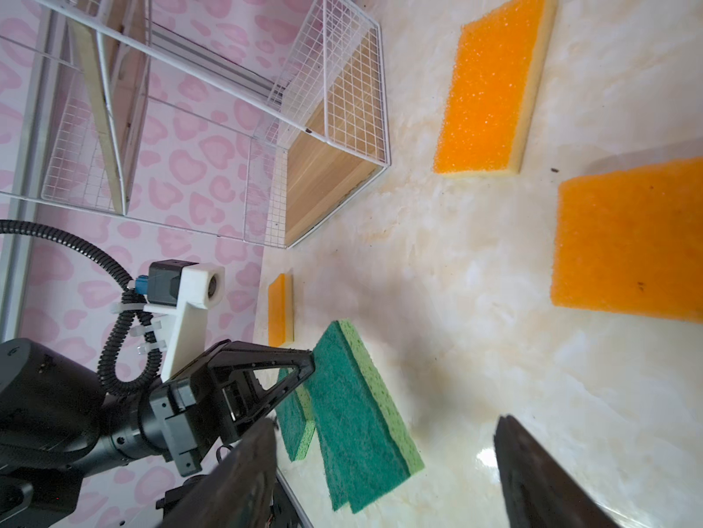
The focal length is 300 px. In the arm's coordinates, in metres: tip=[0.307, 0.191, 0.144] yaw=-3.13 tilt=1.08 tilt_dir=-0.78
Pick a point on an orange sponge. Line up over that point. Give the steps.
Orange sponge: pixel (681, 247)
Spot straight below the gripper: (563, 385)
Gap right in the image ~ 0.064 m
Gap up in the image ~ 0.063 m
Image right, in the arm's axes = (cos(yaw), sin(yaw)) = (cos(-3.13), sin(-3.13)) = (-1.000, -0.012)
Image up, in the arm's axes = (-sin(yaw), cos(yaw)) = (0.012, -1.000)
Move = gap right * image right + gap up * image up = 0.064 * (-1.000, -0.012) + 0.063 * (0.012, -1.000) = (-0.063, -0.064) m
Goal = tip + move = (0.307, 0.191) + (-0.063, -0.064) = (0.244, 0.127) m
Length of the move = sqrt((-0.063)**2 + (-0.064)**2) = 0.090 m
Lined up before moving (within 0.02 m)? 0.090 >= 0.02, so no
